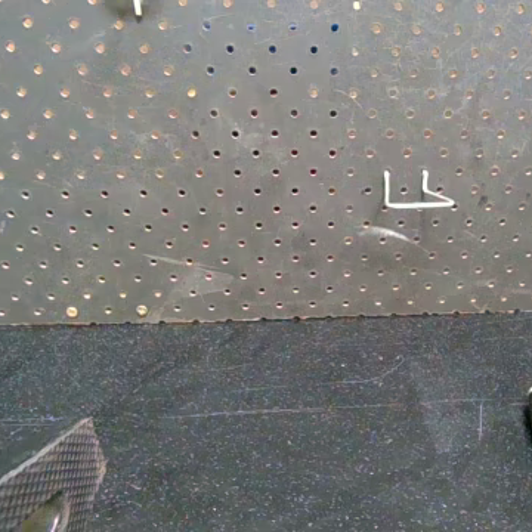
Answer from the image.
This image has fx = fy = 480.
The remaining forward travel before the fingers are even with the pegboard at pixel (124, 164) is 23.6 cm.
In the photo, the pegboard is found to the left of the gripper.
